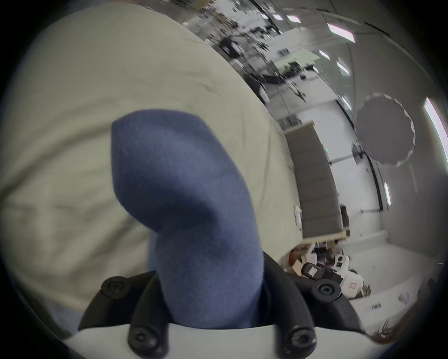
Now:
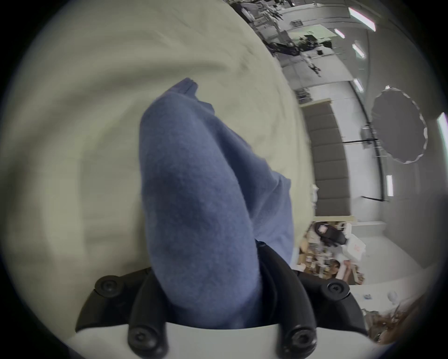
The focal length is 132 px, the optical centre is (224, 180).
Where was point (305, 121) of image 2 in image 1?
[288, 145]
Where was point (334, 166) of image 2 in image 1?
[320, 186]
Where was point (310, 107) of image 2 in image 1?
[294, 132]
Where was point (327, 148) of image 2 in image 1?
[311, 168]
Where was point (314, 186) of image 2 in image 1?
[298, 208]
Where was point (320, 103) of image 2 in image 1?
[304, 127]
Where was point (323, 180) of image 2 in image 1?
[310, 201]
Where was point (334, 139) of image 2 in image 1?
[318, 159]
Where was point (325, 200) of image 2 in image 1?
[313, 221]
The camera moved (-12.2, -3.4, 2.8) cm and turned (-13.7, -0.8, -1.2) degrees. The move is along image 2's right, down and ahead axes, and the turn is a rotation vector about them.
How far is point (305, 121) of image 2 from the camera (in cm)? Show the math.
Match in image 1: (288, 145)
Lens distortion: too large to triangulate
Depth by eye ≈ 109.7 cm
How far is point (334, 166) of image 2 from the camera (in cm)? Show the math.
Match in image 1: (320, 186)
Lens distortion: too large to triangulate
Depth by eye ≈ 89.9 cm
